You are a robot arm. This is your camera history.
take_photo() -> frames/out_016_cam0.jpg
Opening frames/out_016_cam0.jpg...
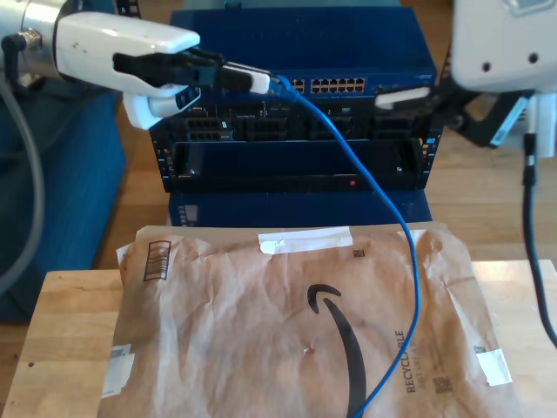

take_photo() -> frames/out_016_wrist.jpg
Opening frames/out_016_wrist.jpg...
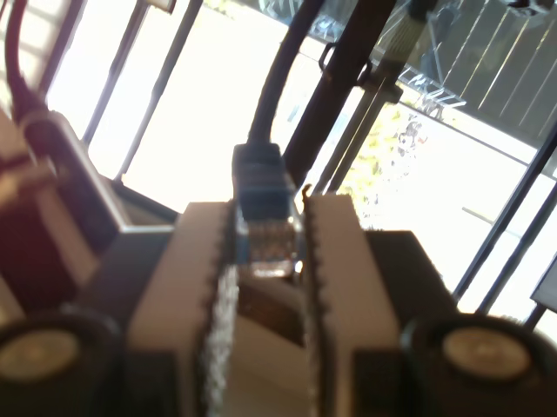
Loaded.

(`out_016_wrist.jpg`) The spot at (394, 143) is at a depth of 3.07 meters.
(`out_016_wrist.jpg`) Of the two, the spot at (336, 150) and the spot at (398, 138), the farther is the spot at (398, 138).
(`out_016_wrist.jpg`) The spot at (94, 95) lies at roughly 3.22 meters from the camera.
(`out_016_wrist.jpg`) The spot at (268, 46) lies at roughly 3.12 meters from the camera.
